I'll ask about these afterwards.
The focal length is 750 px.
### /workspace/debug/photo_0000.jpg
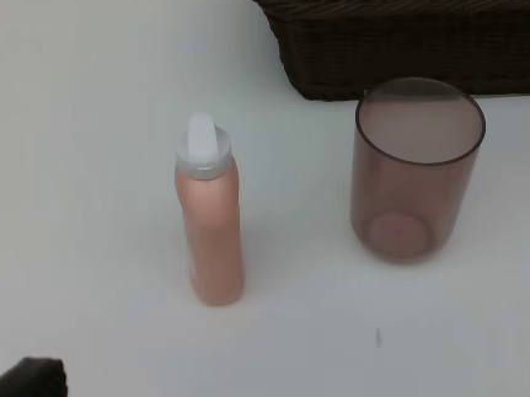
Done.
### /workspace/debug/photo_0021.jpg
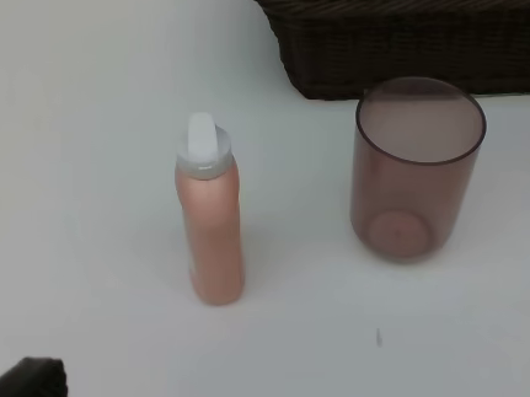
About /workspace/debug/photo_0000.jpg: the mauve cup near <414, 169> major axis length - 10.9 centimetres
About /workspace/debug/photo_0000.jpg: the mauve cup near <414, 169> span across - 6.5 centimetres
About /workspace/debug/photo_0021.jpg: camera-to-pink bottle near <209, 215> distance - 38.1 centimetres
